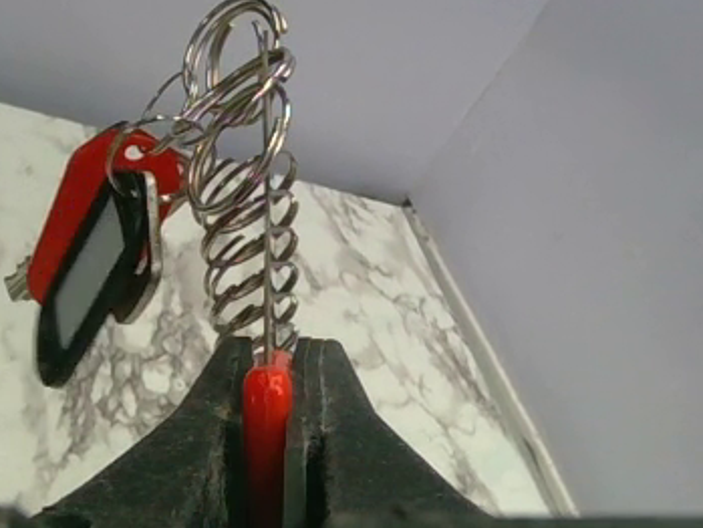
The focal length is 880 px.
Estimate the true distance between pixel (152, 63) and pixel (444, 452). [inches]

Straight line: 17.5 in.

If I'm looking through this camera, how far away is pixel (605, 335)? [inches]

Somewhere near 30.5 in.

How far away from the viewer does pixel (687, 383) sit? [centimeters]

Looks like 69.9 cm.

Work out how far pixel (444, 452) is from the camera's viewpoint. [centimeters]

I'd say 73.3 cm.

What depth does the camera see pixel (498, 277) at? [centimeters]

It's about 90.2 cm away.

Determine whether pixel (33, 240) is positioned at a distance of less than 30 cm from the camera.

no

